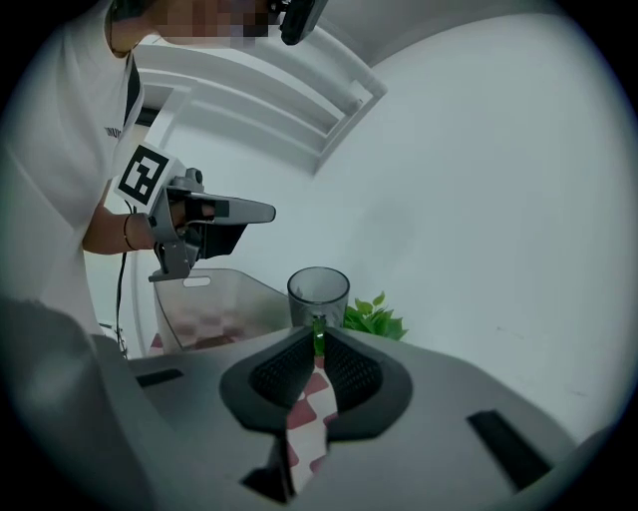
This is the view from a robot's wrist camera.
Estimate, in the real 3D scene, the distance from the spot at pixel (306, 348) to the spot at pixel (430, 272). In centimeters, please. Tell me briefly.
35.0 cm or so.
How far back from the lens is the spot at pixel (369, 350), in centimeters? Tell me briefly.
I'd estimate 6.7 cm.
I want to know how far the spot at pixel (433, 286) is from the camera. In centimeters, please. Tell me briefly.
29.8 cm or so.
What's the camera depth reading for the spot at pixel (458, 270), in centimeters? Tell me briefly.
26.1 cm from the camera.
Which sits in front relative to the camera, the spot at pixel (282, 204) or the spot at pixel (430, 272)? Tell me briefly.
It's the spot at pixel (430, 272).
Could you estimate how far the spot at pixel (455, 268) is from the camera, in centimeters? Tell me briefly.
26.8 cm from the camera.
